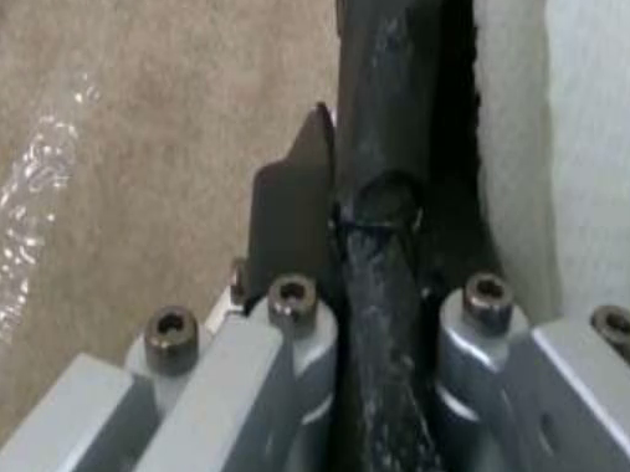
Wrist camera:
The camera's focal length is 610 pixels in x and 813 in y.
<question>how far is the surface at (88, 246) from the surface at (91, 44) in real life
Reply in plain English.</question>
<answer>approx 15.6 centimetres</answer>
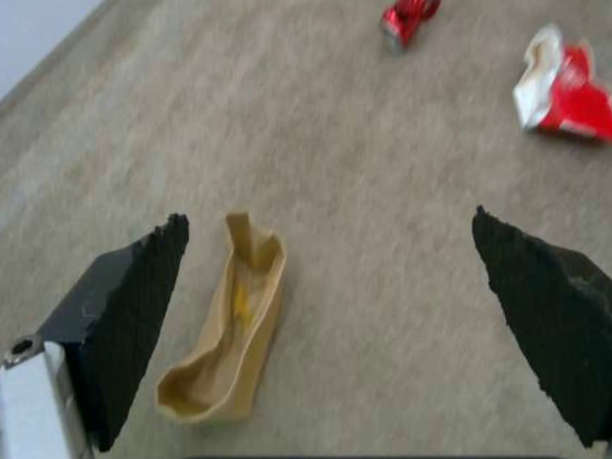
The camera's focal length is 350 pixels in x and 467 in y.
<question>how far is the surface at (245, 367) from the surface at (317, 182) in real life
Reply in plain English.</question>
<answer>approx 23.4 centimetres</answer>
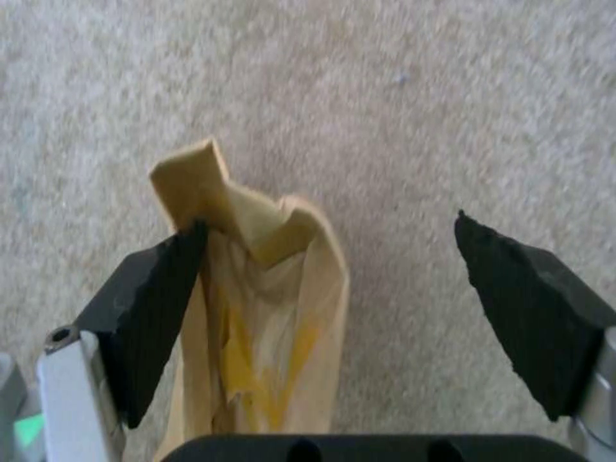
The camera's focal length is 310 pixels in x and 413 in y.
<question>how far is the surface at (56, 145) from the surface at (336, 277) in real life
Reply in plain English.</question>
<answer>approx 25.5 centimetres</answer>
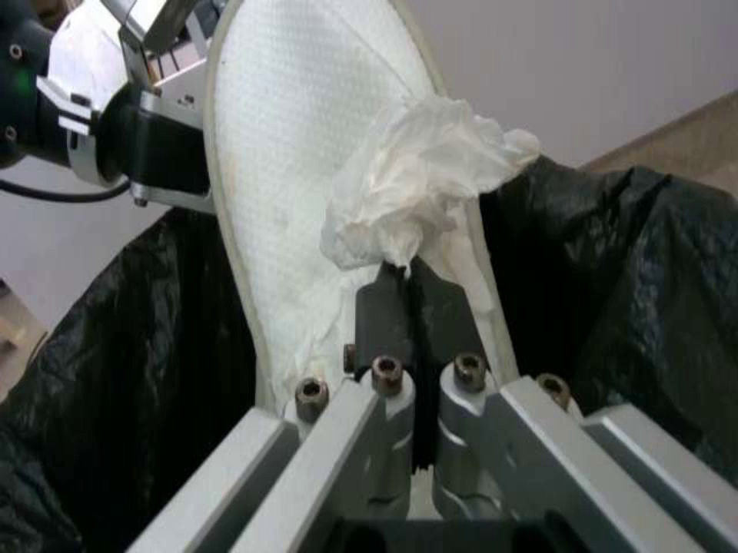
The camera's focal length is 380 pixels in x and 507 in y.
<question>how far is the surface at (232, 92) from the surface at (653, 38) in real life
Reply in plain English.</question>
<answer>approx 83.0 centimetres</answer>
